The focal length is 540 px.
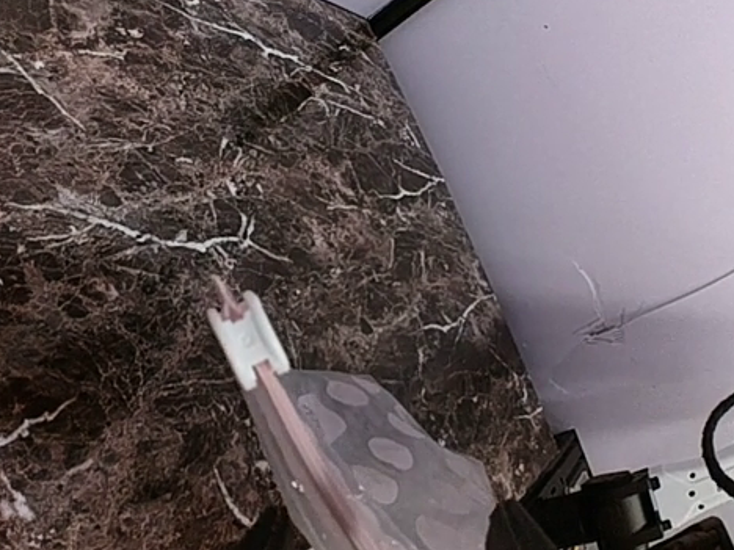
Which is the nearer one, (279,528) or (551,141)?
(279,528)

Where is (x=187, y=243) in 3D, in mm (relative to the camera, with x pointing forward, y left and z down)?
(368, 128, -21)

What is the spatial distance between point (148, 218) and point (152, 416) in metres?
0.135

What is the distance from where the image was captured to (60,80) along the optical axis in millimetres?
327

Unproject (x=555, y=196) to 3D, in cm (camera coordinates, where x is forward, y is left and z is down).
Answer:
(72.2, -26.7, -10.9)

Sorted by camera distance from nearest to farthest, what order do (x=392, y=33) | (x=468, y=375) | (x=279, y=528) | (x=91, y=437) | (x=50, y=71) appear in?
(x=279, y=528) → (x=91, y=437) → (x=50, y=71) → (x=468, y=375) → (x=392, y=33)

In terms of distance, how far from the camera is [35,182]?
290 millimetres

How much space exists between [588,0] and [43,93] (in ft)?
2.301

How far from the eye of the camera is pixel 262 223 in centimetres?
43.5

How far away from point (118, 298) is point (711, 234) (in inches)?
26.35

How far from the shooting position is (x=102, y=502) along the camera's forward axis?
25.0 centimetres

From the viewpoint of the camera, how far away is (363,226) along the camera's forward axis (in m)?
0.543

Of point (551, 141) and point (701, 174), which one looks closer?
point (701, 174)

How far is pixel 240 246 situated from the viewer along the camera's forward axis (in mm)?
406

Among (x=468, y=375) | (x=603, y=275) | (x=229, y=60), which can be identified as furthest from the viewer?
(x=603, y=275)

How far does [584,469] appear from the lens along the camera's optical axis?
699mm

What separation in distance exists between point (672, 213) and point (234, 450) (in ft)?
1.976

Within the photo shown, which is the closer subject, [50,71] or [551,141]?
[50,71]

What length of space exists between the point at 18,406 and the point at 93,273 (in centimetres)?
9.8

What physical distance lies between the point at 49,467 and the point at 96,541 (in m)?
0.046

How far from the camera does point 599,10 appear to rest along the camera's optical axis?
65.3 centimetres

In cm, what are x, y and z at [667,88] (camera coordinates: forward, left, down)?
(61.3, -40.3, -24.6)

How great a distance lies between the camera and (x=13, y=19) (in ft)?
1.007
